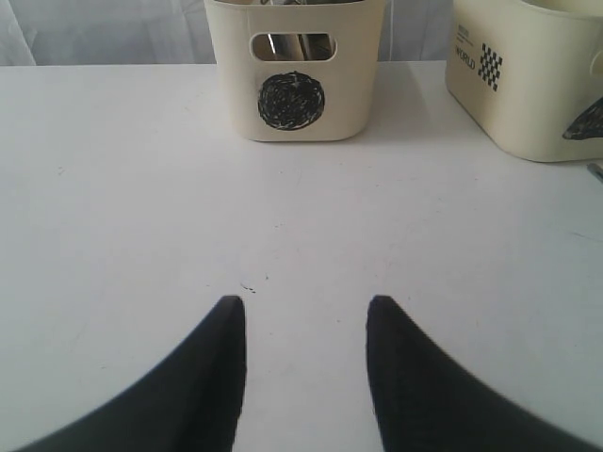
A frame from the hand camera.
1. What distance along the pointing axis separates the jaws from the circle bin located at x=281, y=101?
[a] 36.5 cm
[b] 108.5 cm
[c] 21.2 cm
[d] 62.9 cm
a
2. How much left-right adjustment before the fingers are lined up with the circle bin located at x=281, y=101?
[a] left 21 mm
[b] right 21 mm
a
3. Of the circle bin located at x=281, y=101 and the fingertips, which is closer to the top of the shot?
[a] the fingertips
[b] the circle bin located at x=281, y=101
b
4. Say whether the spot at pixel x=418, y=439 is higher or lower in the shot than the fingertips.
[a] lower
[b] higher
a
